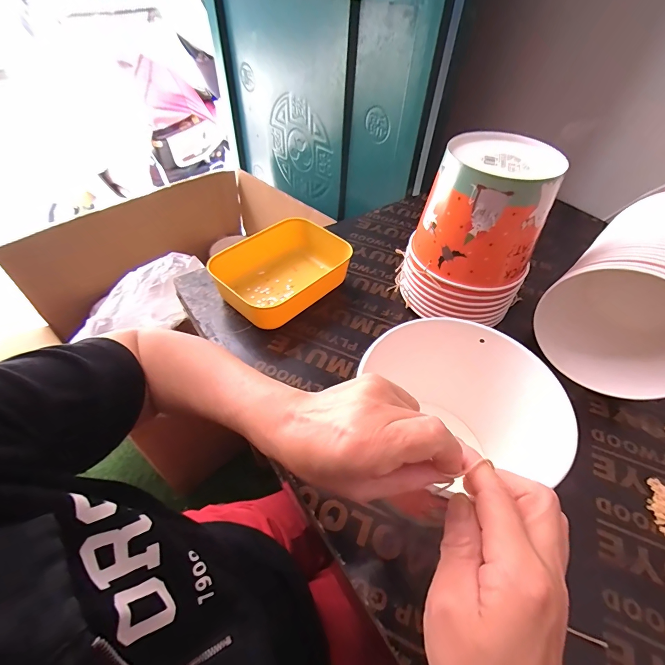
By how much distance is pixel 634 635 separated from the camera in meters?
0.286

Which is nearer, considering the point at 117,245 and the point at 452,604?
the point at 452,604

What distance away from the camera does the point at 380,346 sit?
0.306 metres

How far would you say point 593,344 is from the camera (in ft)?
1.543

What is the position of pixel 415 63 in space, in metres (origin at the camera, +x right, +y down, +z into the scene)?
(0.146, -0.473, 0.611)

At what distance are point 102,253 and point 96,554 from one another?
94.3 centimetres

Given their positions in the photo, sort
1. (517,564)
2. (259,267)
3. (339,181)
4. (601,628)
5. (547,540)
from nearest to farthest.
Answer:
(517,564), (547,540), (601,628), (259,267), (339,181)

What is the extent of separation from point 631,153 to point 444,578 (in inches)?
41.23

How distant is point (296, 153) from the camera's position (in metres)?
0.982

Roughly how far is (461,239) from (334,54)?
612 millimetres

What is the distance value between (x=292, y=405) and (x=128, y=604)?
15.0 centimetres

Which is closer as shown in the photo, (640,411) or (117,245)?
(640,411)

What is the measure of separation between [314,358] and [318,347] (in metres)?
0.018

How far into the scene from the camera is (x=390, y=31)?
633 mm

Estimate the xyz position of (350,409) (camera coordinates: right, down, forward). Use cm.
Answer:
(1.0, 4.5, 20.4)

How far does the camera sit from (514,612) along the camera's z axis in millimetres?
157

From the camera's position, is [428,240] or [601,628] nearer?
[601,628]

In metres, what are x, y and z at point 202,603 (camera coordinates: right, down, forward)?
(-0.093, 0.194, 0.249)

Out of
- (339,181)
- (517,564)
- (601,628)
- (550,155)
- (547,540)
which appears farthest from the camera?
(339,181)

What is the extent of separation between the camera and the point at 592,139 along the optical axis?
0.809 metres

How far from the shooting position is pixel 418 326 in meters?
0.321

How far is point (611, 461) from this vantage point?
1.260 feet

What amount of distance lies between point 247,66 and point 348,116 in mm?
429
